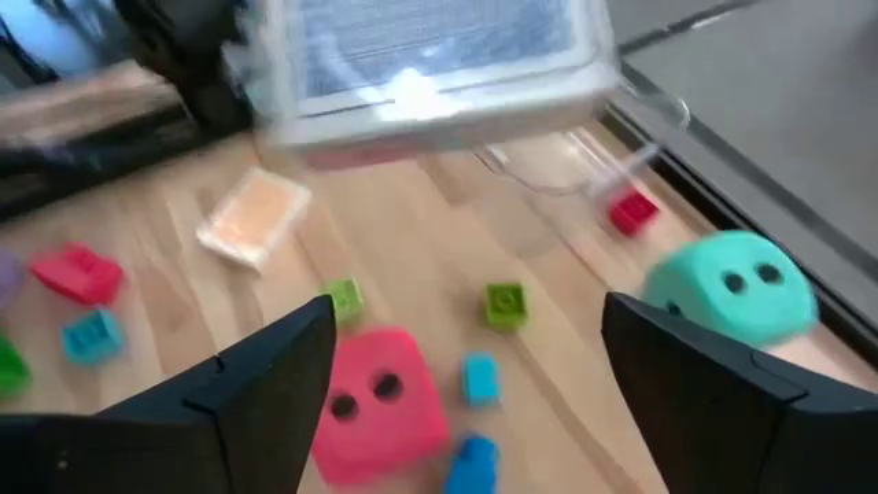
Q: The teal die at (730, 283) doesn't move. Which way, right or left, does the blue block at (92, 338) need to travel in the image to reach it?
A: right
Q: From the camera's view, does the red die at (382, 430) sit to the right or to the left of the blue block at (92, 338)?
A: right
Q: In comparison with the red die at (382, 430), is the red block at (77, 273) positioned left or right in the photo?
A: left
